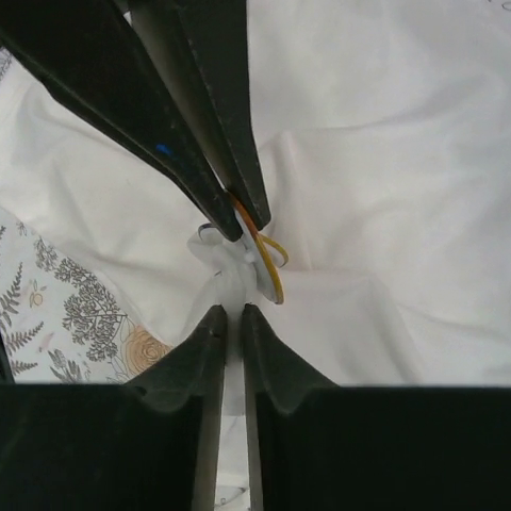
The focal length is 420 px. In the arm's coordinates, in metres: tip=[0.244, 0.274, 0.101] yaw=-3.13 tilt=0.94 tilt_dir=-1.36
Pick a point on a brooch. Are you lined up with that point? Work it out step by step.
Brooch: at (268, 261)
Where the gripper would land if lowered vertically: (276, 301)
Offset right in the picture ≈ 0.014 m
Offset up in the picture ≈ 0.019 m
Picture right, in the arm's axes = (cos(yaw), sin(yaw)) = (cos(-3.13), sin(-3.13)) = (-1.000, -0.012)
Picture up, in the arm's axes = (-sin(yaw), cos(yaw)) = (0.012, -1.000)
Move = offset right × picture right + offset up × picture up = 0.014 × (-1.000, -0.012) + 0.019 × (0.012, -1.000) = (-0.014, -0.019) m
Target = tip + move = (0.244, 0.274) + (-0.014, -0.019) = (0.230, 0.255) m
Length of the move = √((-0.014)² + (-0.019)²) = 0.024 m
Lined up (within 0.02 m)? 0.024 ≥ 0.02, so no
